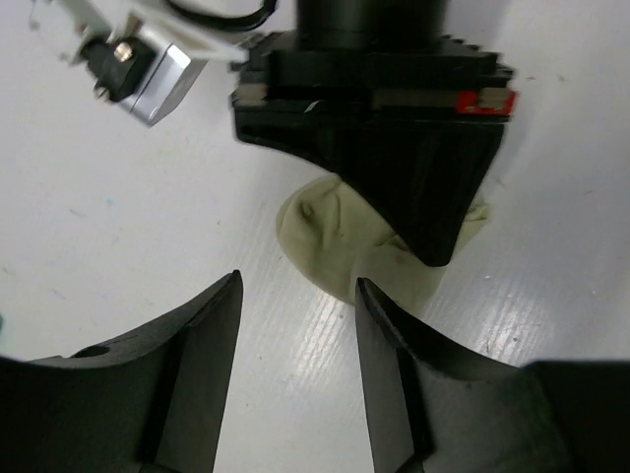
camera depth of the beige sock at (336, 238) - 21.5 cm
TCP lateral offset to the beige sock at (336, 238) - right 1.8 cm
